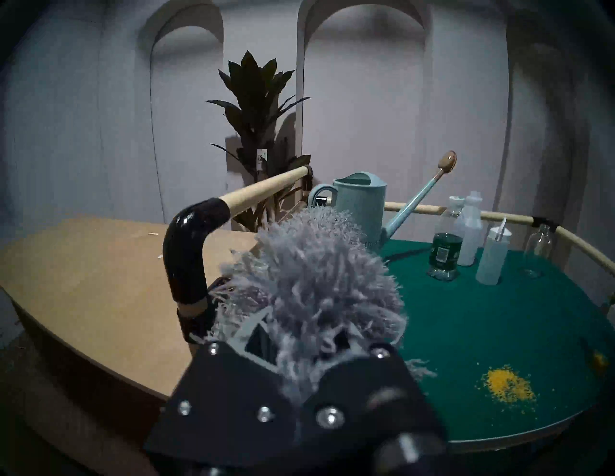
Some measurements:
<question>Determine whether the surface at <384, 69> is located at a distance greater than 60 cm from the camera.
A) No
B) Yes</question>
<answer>B)</answer>
